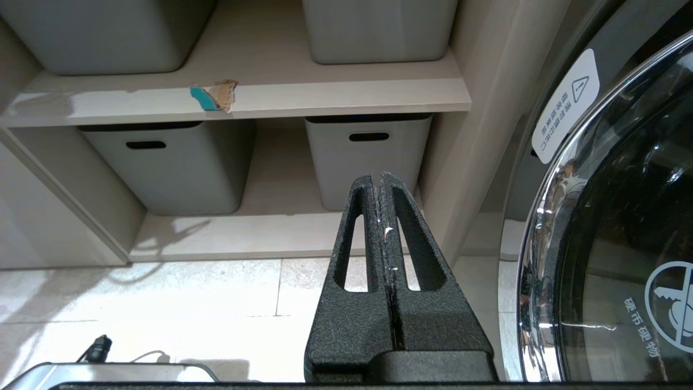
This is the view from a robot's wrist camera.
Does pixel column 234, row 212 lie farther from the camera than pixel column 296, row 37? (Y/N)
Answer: Y
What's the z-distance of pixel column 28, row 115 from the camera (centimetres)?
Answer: It's roughly 55.6 cm from the lens.
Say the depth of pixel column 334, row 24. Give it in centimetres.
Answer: 55.3 cm, roughly.
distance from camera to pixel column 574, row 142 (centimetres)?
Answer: Close to 28.7 cm.
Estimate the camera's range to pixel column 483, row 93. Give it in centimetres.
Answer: 49.5 cm or so.
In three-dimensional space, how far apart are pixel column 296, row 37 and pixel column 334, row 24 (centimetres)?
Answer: Best guess: 15.0 cm.
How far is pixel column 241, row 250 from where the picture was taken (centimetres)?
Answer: I'd say 83.9 cm.
